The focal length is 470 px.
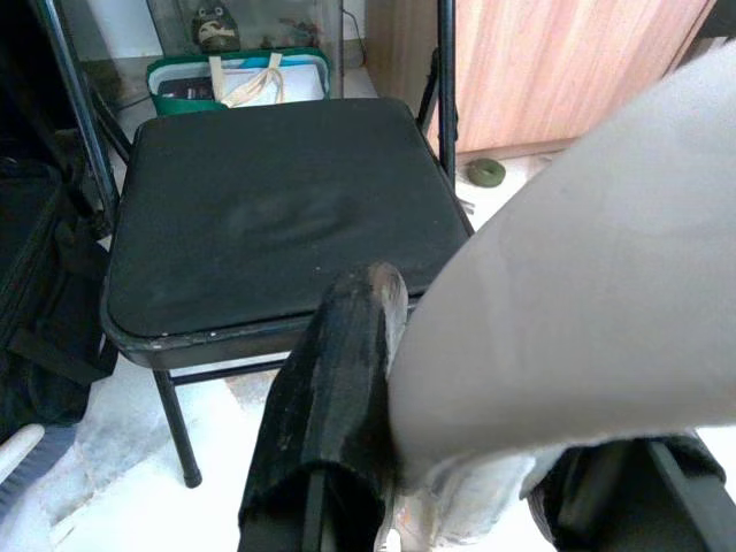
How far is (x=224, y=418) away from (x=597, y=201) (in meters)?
0.797

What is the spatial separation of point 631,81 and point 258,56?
33.12 inches

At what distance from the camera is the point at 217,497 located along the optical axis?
70.3 centimetres

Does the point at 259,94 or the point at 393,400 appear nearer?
the point at 393,400

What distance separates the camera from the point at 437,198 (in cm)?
52.9

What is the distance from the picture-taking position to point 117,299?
1.424 feet

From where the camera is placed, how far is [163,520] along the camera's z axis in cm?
68.3

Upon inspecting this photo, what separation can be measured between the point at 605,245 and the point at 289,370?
4.7 cm

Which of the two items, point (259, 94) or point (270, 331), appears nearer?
point (270, 331)

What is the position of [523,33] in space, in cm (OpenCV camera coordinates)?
(29.2, -44.9, 87.5)

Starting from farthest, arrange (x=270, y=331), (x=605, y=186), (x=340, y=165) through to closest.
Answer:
(x=340, y=165) > (x=270, y=331) > (x=605, y=186)

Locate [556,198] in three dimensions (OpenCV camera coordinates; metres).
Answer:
(0.028, -0.011, 0.069)

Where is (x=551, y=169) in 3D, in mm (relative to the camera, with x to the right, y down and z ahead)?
(29, -16, 74)

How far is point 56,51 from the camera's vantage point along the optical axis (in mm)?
464

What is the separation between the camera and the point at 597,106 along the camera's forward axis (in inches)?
42.51

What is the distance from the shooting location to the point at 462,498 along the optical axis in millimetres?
67

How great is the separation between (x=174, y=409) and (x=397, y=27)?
2.882 ft

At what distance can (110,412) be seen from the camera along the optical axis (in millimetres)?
770

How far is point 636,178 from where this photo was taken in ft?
0.206

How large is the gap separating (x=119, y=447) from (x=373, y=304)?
0.819 metres

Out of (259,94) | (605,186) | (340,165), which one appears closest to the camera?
(605,186)

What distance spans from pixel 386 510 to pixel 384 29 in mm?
1224
